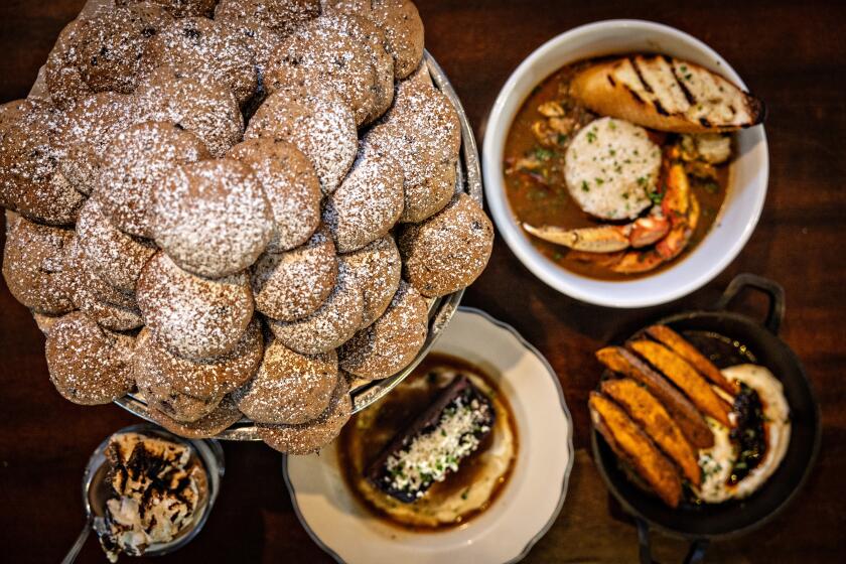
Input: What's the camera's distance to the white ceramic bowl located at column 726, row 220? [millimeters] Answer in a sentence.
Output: By my estimate, the white ceramic bowl located at column 726, row 220 is 712 millimeters from the camera.
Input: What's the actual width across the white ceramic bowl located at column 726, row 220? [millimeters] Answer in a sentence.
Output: The physical width of the white ceramic bowl located at column 726, row 220 comes out to 200 millimeters.
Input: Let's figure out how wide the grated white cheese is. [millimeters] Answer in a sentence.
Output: The width across the grated white cheese works out to 36 millimeters.
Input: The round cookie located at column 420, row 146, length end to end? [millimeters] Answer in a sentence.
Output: The actual length of the round cookie located at column 420, row 146 is close to 78 millimeters.
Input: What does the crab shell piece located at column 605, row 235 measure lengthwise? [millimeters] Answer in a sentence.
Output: In real life, the crab shell piece located at column 605, row 235 is about 105 millimeters long.
